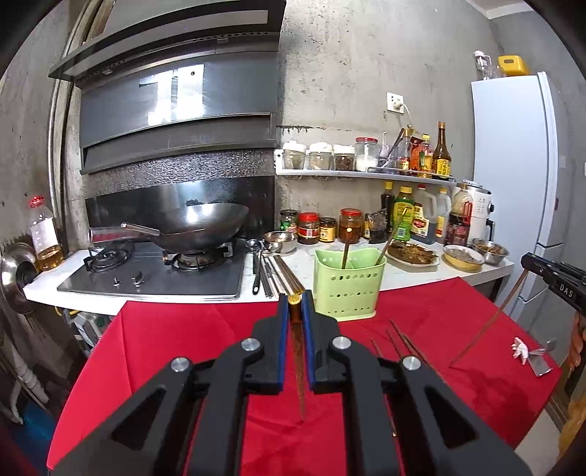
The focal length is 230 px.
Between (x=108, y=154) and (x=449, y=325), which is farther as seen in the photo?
(x=108, y=154)

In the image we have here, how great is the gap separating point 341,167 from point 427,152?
0.418 metres

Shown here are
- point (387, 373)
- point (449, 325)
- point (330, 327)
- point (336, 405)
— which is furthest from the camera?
point (449, 325)

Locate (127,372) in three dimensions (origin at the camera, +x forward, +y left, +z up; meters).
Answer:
(0.275, 0.294, -0.225)

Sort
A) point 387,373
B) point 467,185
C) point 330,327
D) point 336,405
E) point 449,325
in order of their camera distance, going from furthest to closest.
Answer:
point 467,185
point 449,325
point 336,405
point 330,327
point 387,373

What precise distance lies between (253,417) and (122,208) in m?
0.976

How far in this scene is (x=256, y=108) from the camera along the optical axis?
2.263ft

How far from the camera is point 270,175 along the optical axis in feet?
2.749

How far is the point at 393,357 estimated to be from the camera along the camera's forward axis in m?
0.346

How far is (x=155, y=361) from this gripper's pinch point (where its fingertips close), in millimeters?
358

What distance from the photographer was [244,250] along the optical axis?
31.44 inches

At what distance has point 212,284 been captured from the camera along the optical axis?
0.574 metres

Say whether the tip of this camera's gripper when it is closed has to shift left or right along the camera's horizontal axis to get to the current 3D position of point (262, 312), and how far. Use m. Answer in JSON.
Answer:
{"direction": "left", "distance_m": 0.066}

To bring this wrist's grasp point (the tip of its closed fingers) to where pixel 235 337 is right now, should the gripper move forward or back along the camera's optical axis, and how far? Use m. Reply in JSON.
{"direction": "forward", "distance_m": 0.275}

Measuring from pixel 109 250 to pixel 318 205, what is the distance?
897 mm

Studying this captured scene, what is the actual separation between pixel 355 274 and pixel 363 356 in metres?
0.358

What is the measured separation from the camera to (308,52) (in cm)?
65.9

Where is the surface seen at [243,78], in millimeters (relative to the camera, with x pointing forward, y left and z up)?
(631, 177, 605)

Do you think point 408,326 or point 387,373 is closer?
point 387,373

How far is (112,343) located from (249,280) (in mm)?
403

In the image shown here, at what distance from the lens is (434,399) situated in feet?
0.161

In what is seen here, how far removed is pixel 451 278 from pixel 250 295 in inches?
24.46

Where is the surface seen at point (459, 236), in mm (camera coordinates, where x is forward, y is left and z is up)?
(772, -715, 44)

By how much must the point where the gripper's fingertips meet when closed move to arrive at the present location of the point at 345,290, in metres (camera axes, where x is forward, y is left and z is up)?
(0.298, -0.104, -0.052)

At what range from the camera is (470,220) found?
2.460 ft

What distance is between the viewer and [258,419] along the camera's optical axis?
0.245m

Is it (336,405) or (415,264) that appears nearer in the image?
(336,405)
